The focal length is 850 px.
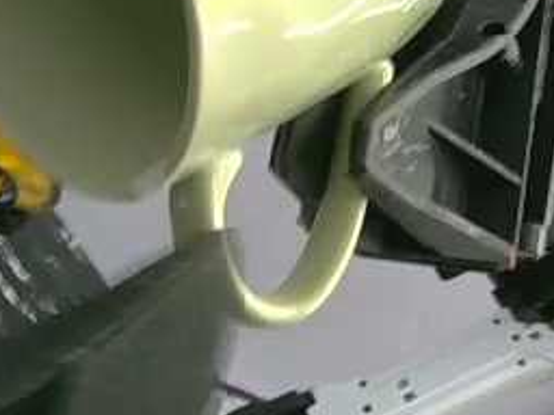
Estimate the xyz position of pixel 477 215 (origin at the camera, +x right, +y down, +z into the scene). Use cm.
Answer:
(5.7, 0.2, 23.6)

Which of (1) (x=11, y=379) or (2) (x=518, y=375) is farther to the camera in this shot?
(2) (x=518, y=375)

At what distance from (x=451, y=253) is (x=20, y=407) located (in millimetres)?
162

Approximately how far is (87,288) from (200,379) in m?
0.66

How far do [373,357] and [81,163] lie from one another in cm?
75.5

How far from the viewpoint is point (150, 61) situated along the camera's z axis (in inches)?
7.25

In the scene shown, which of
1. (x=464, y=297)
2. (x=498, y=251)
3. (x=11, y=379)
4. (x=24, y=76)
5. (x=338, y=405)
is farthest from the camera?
(x=464, y=297)

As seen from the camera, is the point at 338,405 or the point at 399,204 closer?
the point at 399,204

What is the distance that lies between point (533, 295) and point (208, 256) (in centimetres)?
26.1

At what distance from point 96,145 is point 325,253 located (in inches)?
2.11

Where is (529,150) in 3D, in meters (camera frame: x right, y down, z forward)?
(0.075, -0.017, 0.243)

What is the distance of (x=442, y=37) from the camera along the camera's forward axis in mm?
245

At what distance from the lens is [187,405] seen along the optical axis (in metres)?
0.13

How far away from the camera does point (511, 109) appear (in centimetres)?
24.4

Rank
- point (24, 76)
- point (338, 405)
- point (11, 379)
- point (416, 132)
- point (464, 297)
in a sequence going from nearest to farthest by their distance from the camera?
point (11, 379), point (24, 76), point (416, 132), point (338, 405), point (464, 297)

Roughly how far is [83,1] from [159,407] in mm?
98

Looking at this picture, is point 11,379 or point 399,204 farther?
point 399,204

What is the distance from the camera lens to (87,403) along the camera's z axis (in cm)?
9.6

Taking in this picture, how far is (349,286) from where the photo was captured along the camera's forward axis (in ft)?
2.90

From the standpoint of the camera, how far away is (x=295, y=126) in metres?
0.19

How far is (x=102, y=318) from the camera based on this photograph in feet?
0.35

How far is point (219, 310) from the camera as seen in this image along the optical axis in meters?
0.15

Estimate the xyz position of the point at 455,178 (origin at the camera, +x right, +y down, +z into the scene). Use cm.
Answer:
(4.9, -0.8, 22.9)
